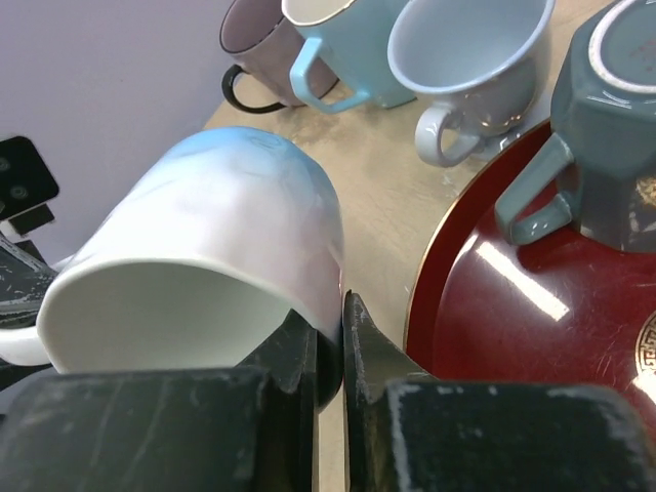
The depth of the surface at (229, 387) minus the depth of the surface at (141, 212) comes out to -80 millimeters.
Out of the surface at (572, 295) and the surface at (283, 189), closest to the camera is the surface at (283, 189).
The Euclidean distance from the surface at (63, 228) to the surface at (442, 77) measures 506 millimeters.
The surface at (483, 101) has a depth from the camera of 209 millimeters.
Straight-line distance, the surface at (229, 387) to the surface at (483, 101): 214 millimeters.
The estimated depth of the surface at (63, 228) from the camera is 517 millimeters.
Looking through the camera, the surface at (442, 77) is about 239 millimeters away.
